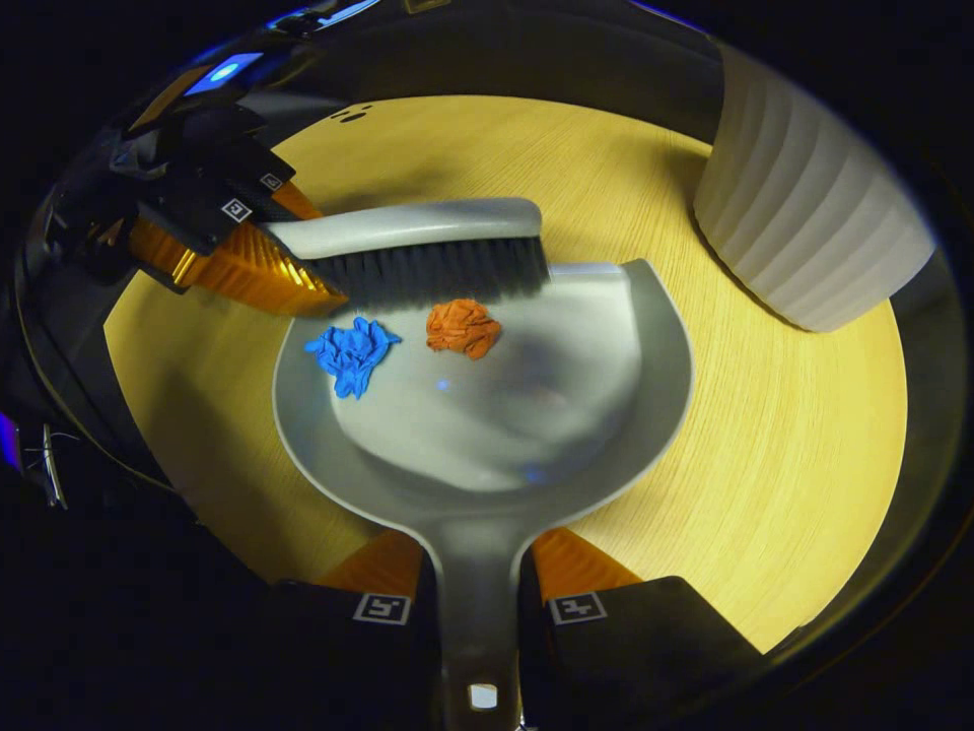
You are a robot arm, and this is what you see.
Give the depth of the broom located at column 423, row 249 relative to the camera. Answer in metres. Approximately 0.142 metres
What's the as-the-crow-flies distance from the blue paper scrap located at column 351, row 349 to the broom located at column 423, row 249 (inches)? Approximately 2.8 inches
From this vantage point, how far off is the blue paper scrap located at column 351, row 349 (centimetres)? Approximately 16.6 centimetres
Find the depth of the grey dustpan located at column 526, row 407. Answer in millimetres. Approximately 152 millimetres
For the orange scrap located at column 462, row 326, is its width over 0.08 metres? No
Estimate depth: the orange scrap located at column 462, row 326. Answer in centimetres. Approximately 16.3 centimetres
